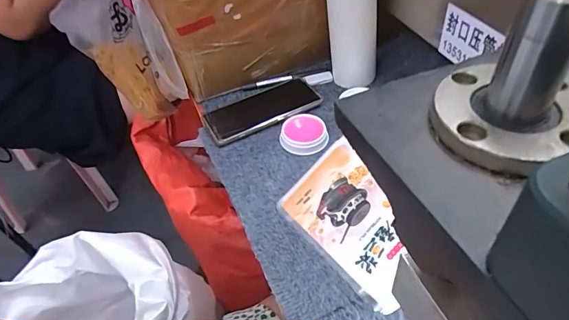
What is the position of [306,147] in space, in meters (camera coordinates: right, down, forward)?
(0.027, -0.016, 0.506)

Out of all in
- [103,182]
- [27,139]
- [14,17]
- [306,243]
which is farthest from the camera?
[103,182]

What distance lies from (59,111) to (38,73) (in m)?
0.11

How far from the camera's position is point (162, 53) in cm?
57.3

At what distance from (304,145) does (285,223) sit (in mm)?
111

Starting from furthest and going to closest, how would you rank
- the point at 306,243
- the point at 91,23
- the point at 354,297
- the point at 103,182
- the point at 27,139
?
1. the point at 103,182
2. the point at 27,139
3. the point at 91,23
4. the point at 306,243
5. the point at 354,297

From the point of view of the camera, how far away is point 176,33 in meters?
0.52

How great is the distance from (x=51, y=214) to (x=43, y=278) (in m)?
0.76

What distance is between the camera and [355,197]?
16.73 inches

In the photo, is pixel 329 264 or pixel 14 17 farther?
pixel 14 17

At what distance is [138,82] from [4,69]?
447 mm

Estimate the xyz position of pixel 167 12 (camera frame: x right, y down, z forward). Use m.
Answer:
(-0.150, -0.188, 0.508)

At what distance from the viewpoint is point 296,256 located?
16.20 inches

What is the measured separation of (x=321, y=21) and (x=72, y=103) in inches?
26.53

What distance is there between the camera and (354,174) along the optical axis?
1.419 feet

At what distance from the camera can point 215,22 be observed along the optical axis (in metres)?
0.50

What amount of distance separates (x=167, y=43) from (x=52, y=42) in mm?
419

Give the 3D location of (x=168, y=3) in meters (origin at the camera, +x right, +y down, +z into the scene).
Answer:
(-0.145, -0.194, 0.495)

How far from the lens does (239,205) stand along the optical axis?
1.503 feet

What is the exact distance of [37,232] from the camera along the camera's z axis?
1.32 m

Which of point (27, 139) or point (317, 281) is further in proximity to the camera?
point (27, 139)

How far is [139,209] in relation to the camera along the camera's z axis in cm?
138.1

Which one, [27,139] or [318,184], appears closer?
[318,184]
